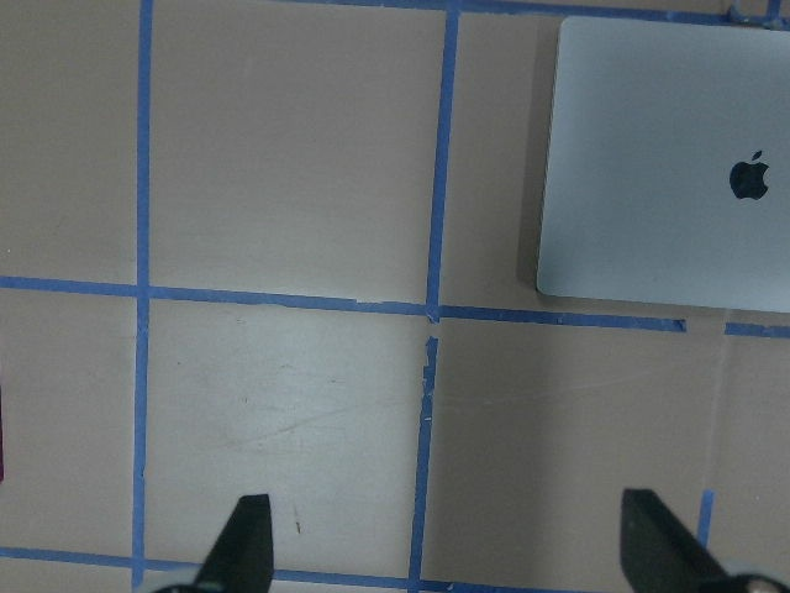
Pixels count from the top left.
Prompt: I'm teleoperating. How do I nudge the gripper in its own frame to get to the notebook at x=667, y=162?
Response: right 0.193 m, up 0.130 m and forward 0.300 m

